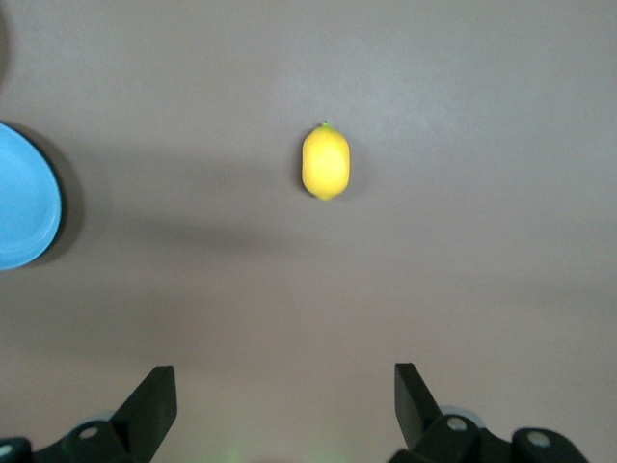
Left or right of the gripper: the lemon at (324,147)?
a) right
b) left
a) right
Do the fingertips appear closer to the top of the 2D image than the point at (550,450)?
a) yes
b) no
a) yes
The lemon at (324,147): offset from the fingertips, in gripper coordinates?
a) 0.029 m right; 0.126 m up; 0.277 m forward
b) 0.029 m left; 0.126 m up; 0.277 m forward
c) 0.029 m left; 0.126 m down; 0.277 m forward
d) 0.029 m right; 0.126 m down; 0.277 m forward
a) 0.029 m right; 0.126 m up; 0.277 m forward
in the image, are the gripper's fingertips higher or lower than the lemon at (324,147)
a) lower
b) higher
a) lower
